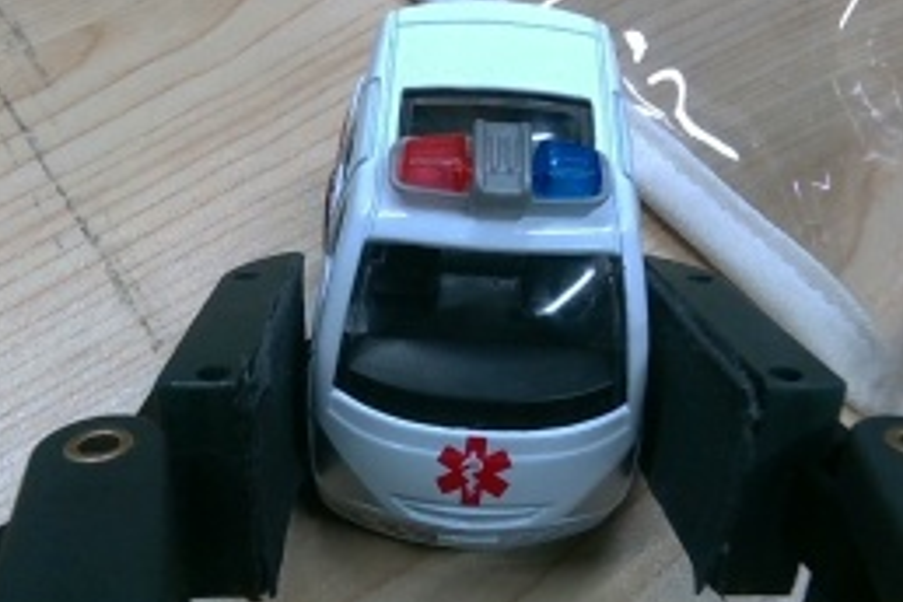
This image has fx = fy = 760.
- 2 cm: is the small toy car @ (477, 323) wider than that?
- yes
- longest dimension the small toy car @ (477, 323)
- 6.7 cm
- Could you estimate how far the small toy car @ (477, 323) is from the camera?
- 8.7 cm
